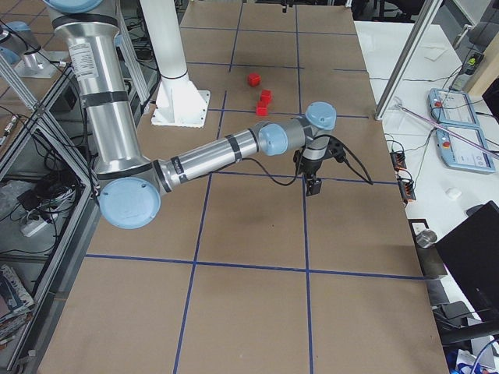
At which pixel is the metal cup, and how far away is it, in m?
(424, 239), 1.084 m
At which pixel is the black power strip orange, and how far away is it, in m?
(398, 158), 1.385 m
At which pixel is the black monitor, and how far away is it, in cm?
(468, 252), 86.1 cm
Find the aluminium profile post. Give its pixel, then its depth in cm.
(427, 12), 102.1 cm
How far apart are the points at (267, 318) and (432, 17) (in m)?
1.184
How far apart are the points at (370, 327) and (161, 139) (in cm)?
113.3
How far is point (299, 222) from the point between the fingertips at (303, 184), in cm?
20.3
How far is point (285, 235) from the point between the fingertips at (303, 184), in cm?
22.7
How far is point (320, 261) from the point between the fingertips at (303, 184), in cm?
28.9
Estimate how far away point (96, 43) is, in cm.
54.5
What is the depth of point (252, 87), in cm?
158.0
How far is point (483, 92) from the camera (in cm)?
171.6
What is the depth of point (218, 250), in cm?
104.9
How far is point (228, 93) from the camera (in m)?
1.563
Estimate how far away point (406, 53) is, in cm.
116.5
